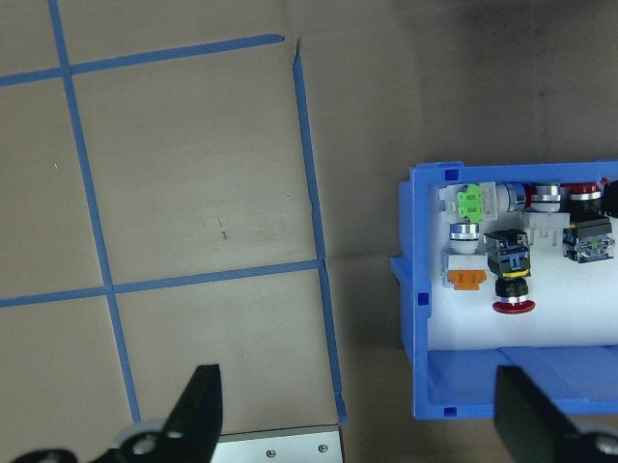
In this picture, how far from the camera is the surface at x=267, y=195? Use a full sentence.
The distance from the camera to the surface at x=267, y=195 is 476 mm.
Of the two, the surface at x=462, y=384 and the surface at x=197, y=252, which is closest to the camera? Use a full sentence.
Depth-wise, of the surface at x=462, y=384 and the surface at x=197, y=252, the nearer is the surface at x=462, y=384.
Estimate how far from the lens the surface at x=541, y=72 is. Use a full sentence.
The range from the camera to the surface at x=541, y=72 is 447 mm.
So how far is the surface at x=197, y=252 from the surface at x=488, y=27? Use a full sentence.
The direct distance between the surface at x=197, y=252 and the surface at x=488, y=27 works out to 378 mm.
